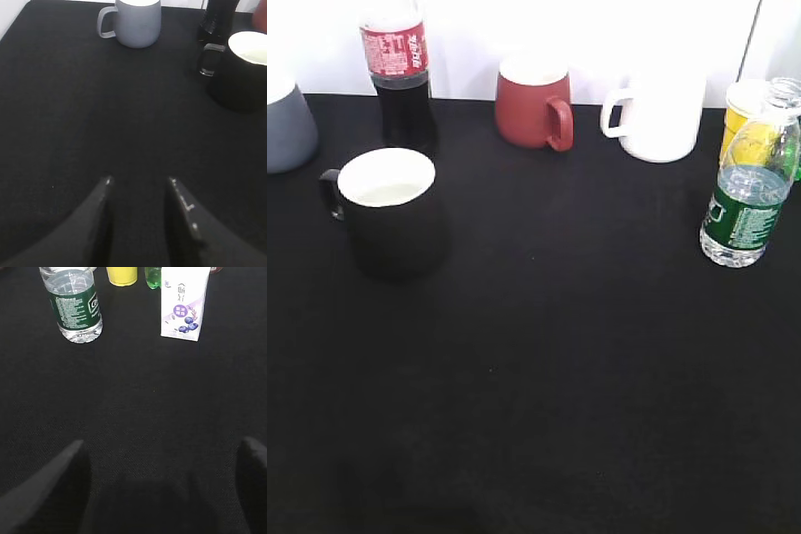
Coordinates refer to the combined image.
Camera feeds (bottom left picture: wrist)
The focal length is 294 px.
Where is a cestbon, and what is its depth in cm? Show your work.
Location: (71, 303)
Endpoints: (51, 306), (98, 300)
Apparent span = √((98 − 51)² + (306 − 300)²) = 47 px
Actual span ≈ 5.2 cm
Depth = focal length × actual span ÷ apparent span = 294 × 5.2 ÷ 47 = 32.5 cm
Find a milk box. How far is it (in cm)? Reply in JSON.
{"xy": [184, 303], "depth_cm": 32.4}
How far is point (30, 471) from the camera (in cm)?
26.6
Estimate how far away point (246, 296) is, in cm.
42.2
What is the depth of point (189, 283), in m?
0.305
